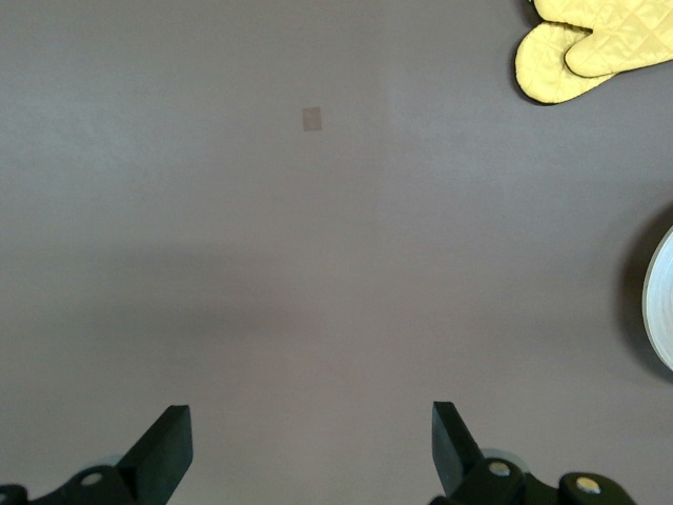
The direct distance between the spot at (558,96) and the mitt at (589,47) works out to 6.2 centimetres.
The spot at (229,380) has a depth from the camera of 59.4 centimetres.
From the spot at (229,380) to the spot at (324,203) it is 29.1 centimetres.
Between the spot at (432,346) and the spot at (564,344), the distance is 19.2 centimetres.
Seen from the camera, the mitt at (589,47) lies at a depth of 49.6 centimetres.
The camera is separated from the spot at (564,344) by 58.7 centimetres.
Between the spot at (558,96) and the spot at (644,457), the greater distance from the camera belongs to the spot at (644,457).
